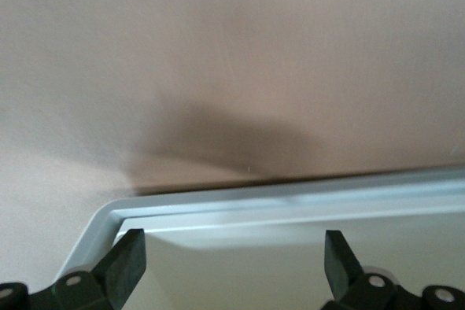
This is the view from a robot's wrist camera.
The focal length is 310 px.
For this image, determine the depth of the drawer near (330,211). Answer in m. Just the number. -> 0.192
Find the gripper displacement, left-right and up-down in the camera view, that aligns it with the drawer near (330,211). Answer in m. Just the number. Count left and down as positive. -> (-0.059, -0.010)
